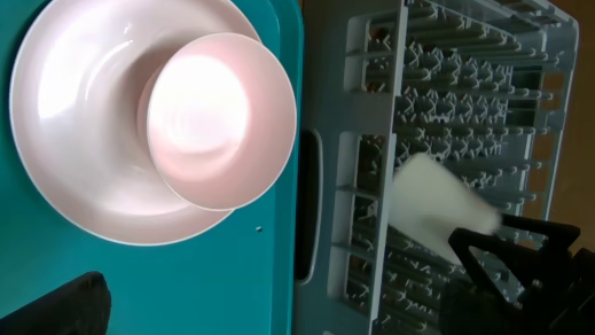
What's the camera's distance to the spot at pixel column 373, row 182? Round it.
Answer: about 32cm
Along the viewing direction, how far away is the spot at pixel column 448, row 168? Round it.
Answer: about 53cm
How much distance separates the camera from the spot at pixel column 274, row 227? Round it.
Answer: about 36cm
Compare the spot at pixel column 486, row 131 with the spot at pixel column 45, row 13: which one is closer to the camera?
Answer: the spot at pixel column 45, row 13
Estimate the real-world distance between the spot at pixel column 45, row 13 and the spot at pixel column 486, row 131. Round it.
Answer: about 58cm
